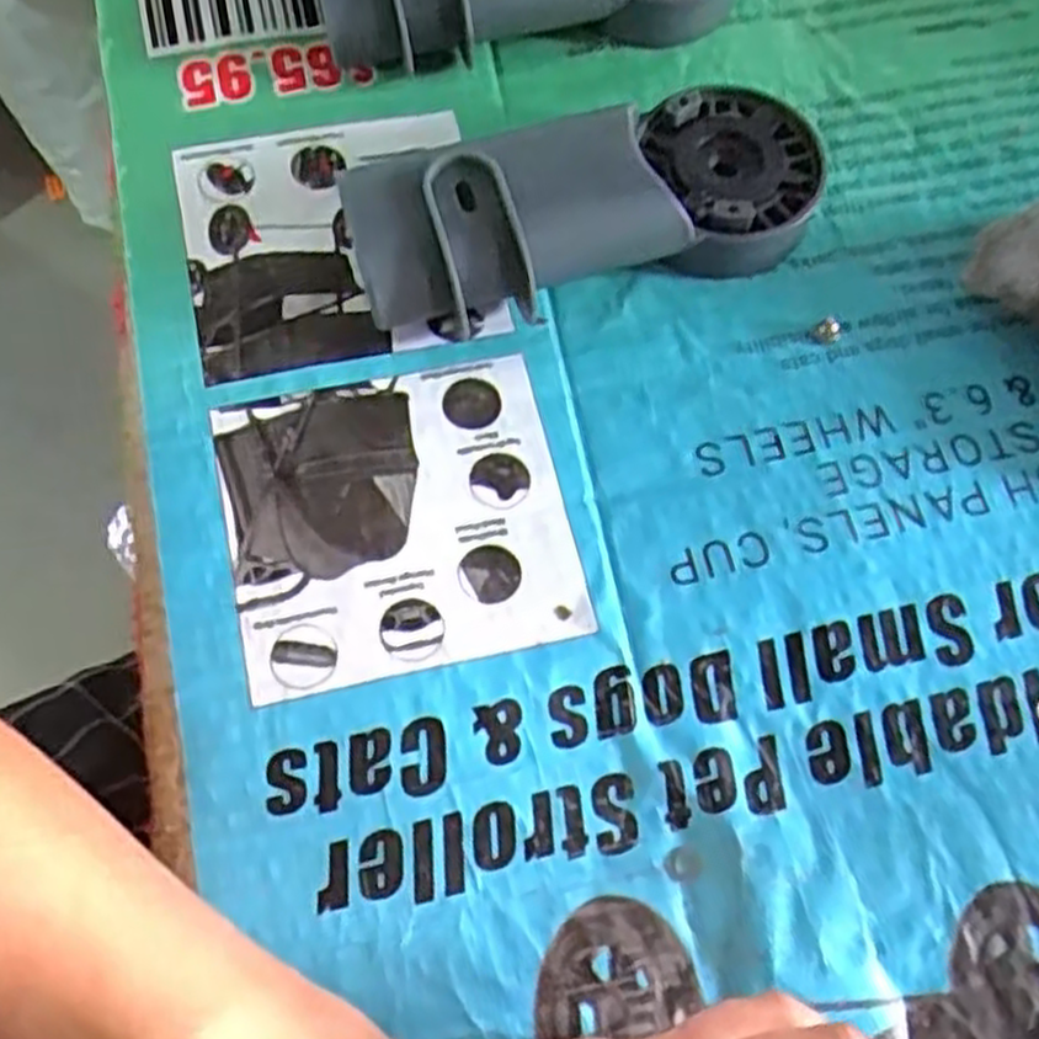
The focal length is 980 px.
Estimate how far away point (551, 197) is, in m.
0.311
